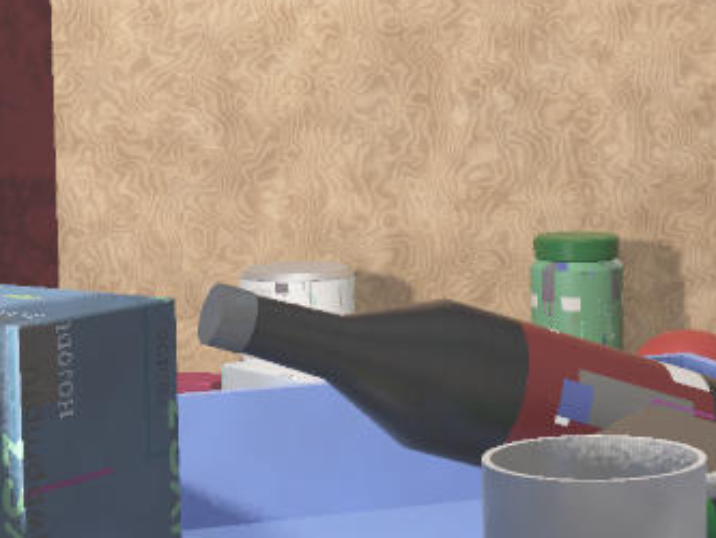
<question>What's the distance to the spot at pixel (265,405) from the camera position (m)?</question>
<answer>1.20 m</answer>
<question>What's the depth to the spot at pixel (659,420) (m)?</question>
<answer>1.03 m</answer>
<question>Is the spot at pixel (142,433) out past 0.28 m from the camera? (Y/N)</question>
<answer>Y</answer>
<question>Is the spot at pixel (403,493) less than 3 m away from where the picture was taken? (Y/N)</question>
<answer>Y</answer>
